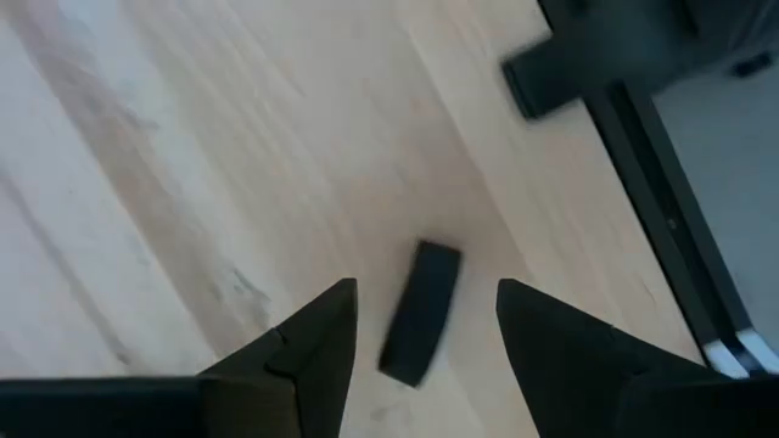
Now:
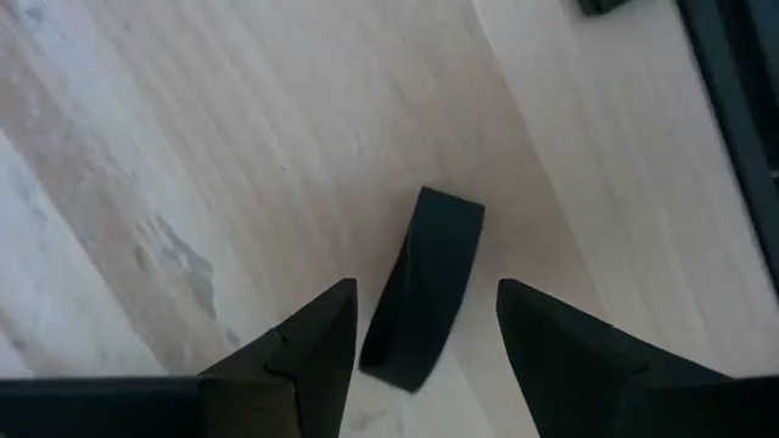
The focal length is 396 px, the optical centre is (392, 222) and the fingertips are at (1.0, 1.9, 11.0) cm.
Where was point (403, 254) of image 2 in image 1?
[406, 289]
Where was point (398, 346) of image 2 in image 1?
[402, 349]
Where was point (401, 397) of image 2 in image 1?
[409, 393]
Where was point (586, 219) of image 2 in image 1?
[538, 259]
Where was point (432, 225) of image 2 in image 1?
[425, 264]
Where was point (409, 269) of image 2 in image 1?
[410, 297]
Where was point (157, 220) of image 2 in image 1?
[231, 267]
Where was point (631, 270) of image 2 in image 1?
[574, 294]
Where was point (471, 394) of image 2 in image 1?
[461, 389]
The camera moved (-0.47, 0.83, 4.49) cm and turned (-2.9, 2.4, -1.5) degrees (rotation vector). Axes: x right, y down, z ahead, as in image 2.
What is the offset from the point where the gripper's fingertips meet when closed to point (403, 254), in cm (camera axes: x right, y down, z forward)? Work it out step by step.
Match in image 1: (406, 289)
Lens distortion: small
With the camera's turn undone = (406, 289) rotated by (2.9, -2.4, 1.5) degrees = (388, 269)
Shift in x = 388 − 403 = -15 px
Pixels from centre = 388 − 392 = -4 px
Depth = (focal length × move right − pixels from centre × move ahead) ÷ shift = (396 × (-0.47) − (-4) × 4.49) ÷ (-15) = (-186.12 − (-17.96)) ÷ (-15) = -168.16 ÷ (-15) = 11.2 cm
Right of the camera = (x − centre x) × depth ÷ focal length = (403 − 392) × 11.2 ÷ 396 = 0.3 cm
Down from the camera = (y − centre y) × depth ÷ focal length = (254 − 222) × 11.2 ÷ 396 = 0.9 cm
From the fingertips = (right, down, depth) − fingertips = (0.3, 0.9, 11.2) − (1.0, 1.9, 11.0) = (-0.7, -1.0, 0.2) cm
Between the fingers? maybe
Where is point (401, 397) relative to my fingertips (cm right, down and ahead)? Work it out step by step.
Match in image 1: (409, 393)
Lens distortion: small
With the camera's turn undone = (409, 393) rotated by (2.9, -2.4, 1.5) degrees = (388, 370)
Shift in y = 370 − 397 = -27 px
Pixels from centre = 370 − 222 = 148 px
Depth = (focal length × move down − pixels from centre × move ahead) ÷ shift = (396 × 0.83 − 148 × 4.49) ÷ (-27) = (328.68 − 664.52) ÷ (-27) = -335.84 ÷ (-27) = 12.4 cm
Right of the camera = (x − centre x) × depth ÷ focal length = (401 − 392) × 12.4 ÷ 396 = 0.3 cm
Down from the camera = (y − centre y) × depth ÷ focal length = (397 − 222) × 12.4 ÷ 396 = 5.5 cm
From the fingertips = (right, down, depth) − fingertips = (0.3, 5.5, 12.4) − (1.0, 1.9, 11.0) = (-0.7, 3.6, 1.4) cm
Between the fingers? no
